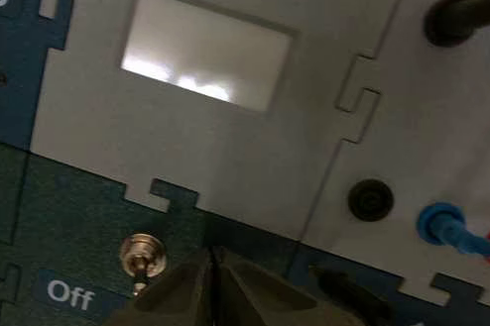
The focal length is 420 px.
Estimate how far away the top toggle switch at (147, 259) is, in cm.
15.9
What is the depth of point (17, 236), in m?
0.163
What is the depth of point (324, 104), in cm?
13.4
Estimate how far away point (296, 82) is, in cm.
13.4
